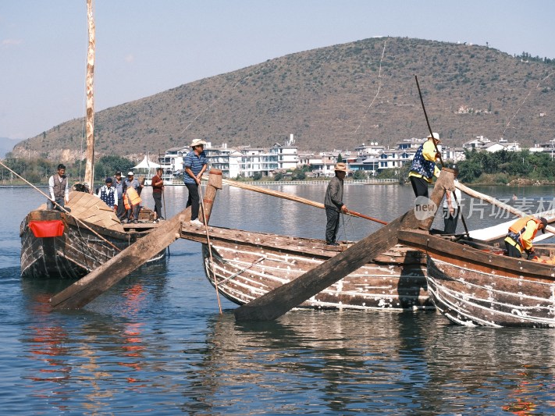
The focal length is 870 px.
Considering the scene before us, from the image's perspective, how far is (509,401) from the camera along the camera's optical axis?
11385mm

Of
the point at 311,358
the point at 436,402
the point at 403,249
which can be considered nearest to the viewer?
the point at 436,402

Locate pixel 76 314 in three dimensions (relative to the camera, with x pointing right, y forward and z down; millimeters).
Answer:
(-3981, 17175, 2122)

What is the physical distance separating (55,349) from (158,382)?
283cm

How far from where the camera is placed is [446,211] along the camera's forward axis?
17.9 metres

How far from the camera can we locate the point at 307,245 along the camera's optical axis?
16.7 m

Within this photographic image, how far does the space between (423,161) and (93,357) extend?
6898mm

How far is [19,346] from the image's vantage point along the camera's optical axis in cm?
1467

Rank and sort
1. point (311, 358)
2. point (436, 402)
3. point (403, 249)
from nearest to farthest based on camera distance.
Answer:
point (436, 402) → point (311, 358) → point (403, 249)

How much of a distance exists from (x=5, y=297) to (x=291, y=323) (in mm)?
7618

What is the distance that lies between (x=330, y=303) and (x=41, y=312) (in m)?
5.97

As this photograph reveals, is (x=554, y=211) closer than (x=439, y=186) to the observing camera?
No

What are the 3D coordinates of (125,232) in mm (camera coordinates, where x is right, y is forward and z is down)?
(-3968, 22566, 631)

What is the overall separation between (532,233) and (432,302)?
2.28 metres

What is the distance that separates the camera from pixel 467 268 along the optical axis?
14.7 m

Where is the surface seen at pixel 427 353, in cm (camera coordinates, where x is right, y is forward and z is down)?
(242, 1402, 236)

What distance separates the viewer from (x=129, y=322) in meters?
16.9

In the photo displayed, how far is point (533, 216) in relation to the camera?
1608 cm

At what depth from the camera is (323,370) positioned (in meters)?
13.0

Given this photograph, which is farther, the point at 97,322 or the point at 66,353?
the point at 97,322

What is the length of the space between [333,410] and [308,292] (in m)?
3.95

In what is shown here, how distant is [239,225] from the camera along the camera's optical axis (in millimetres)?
49775
